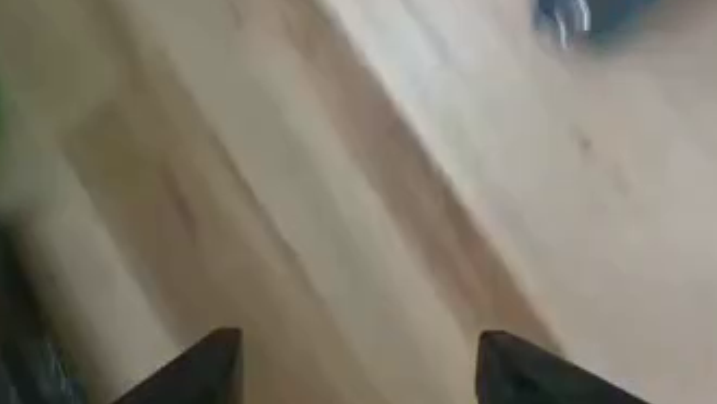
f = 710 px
Compute the norm of the vector from the spot at pixel (329, 107) to the spot at pixel (635, 352). (Unit: m)

0.096 meters

Could you estimate how far the spot at pixel (313, 348) is from the camera? (Unit: m)

0.184 meters

I want to know how far the spot at pixel (166, 131) is from the spot at pixel (313, 348). (Unit: m)

0.073 meters

Along the viewing direction, how far away is the spot at pixel (166, 131)? (Unit: m)

0.196 meters

How far is the spot at pixel (18, 396) from me, looking through this camera? (Unit: m)

0.156 meters

The spot at pixel (329, 107) is how far from the camera? (Unit: m)

0.187 meters

Checking: how far is the spot at pixel (279, 363) from my camera right now? (Unit: m)

0.186 meters

